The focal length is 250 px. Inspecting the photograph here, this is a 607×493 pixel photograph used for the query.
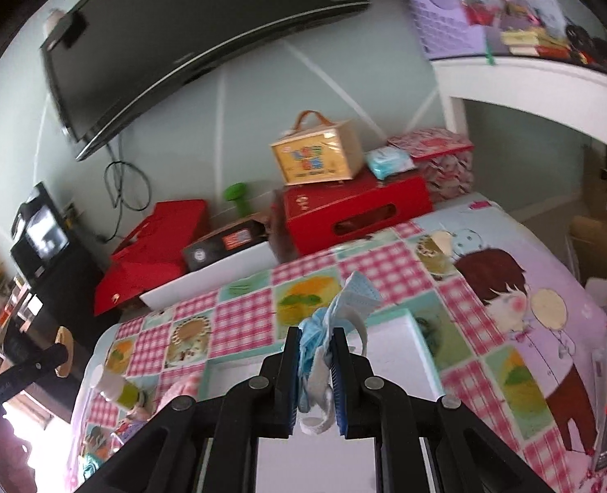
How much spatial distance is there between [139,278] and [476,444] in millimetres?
712

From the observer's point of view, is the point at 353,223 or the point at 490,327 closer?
the point at 490,327

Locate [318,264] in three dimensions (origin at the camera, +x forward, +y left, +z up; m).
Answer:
(0.448, -0.026, -0.031)

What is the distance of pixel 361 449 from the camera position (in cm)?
18.5

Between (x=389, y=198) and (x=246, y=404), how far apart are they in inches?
20.94

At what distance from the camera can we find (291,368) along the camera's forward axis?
0.271ft

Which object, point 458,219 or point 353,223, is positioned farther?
point 353,223

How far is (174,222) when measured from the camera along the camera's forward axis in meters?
0.655

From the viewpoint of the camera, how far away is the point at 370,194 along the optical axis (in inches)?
20.79

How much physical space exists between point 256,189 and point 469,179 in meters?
0.635

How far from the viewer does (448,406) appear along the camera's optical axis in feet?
0.179

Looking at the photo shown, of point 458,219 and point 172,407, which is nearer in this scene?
point 172,407

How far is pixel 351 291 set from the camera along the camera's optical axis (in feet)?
0.456

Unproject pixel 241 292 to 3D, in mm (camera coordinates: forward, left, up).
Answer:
(466, 119, -87)

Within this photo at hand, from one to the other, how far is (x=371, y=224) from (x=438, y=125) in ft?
1.554

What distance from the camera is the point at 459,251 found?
0.343 metres

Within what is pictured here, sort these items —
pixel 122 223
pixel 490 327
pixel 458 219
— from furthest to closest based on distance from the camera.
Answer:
1. pixel 122 223
2. pixel 458 219
3. pixel 490 327

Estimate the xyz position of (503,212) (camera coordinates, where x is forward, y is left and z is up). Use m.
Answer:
(0.364, -0.376, 0.074)

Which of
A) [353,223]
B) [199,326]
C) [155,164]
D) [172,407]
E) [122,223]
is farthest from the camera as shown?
[122,223]

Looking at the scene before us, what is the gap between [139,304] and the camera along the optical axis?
74.4 cm

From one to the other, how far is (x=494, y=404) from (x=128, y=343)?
70.0cm

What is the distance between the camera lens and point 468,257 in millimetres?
325

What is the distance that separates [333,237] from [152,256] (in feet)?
1.460
